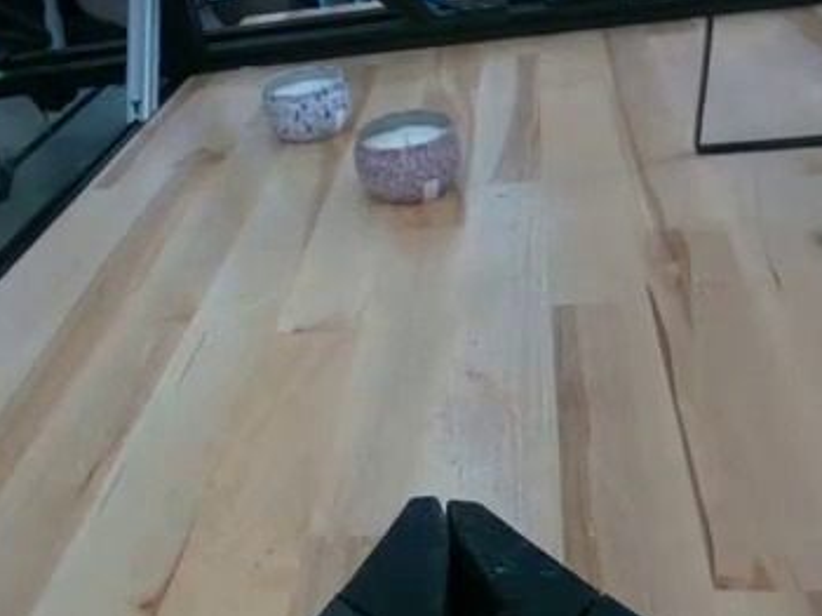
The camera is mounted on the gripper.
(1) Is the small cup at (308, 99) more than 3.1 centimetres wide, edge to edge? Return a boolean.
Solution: True
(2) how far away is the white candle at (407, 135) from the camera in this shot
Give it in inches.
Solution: Roughly 17.5 inches
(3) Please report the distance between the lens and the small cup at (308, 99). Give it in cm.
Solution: Roughly 52.8 centimetres
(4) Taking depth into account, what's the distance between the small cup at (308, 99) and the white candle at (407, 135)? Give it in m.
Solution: Roughly 0.121 metres
